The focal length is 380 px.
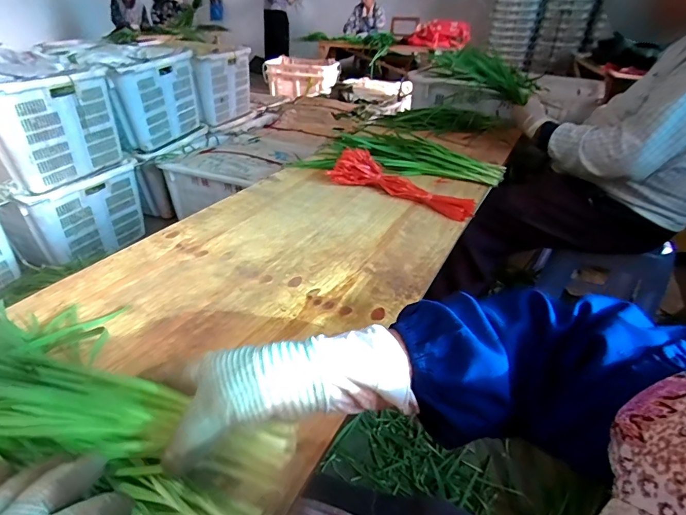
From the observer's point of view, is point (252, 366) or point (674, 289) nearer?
point (252, 366)

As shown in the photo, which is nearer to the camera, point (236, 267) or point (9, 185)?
point (236, 267)

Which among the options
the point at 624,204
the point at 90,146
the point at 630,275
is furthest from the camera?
the point at 90,146

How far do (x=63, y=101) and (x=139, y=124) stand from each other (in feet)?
1.347

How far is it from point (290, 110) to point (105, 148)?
1.232 m

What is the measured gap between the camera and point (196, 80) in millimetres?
2029

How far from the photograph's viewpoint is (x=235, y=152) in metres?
1.791

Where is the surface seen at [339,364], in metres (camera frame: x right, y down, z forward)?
(-0.002, 0.075, 0.270)

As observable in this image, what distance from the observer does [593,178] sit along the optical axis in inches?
37.87

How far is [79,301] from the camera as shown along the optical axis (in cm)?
51.5

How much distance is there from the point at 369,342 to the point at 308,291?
0.280 m

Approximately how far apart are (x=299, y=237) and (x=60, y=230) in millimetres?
1245

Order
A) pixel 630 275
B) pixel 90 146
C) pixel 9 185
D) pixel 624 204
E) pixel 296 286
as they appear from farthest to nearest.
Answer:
pixel 90 146, pixel 9 185, pixel 630 275, pixel 624 204, pixel 296 286

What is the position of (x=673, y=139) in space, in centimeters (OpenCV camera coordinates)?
(70.7, -25.3, 82.4)

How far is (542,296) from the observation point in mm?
288

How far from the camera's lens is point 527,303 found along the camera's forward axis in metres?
0.288

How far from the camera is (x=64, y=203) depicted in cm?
144.7

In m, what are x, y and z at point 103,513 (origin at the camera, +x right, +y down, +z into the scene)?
(-0.142, 0.152, 0.229)

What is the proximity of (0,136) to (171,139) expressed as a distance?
0.748 meters

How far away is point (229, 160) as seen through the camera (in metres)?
1.684

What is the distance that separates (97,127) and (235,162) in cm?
53.5

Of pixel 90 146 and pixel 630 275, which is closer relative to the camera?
pixel 630 275

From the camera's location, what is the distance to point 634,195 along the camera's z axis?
37.50 inches
